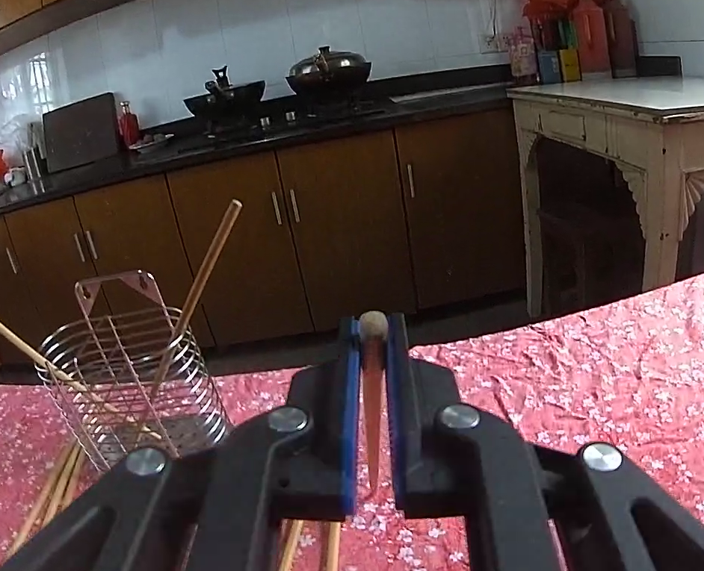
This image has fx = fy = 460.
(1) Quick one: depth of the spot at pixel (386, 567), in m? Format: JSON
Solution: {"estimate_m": 0.27}
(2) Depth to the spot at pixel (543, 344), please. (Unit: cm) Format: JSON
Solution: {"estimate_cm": 46}
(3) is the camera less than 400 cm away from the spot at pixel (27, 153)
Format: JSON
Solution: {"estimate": true}
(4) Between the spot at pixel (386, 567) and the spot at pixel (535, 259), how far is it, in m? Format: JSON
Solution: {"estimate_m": 1.40}
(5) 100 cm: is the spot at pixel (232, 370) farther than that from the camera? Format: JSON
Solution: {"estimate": true}
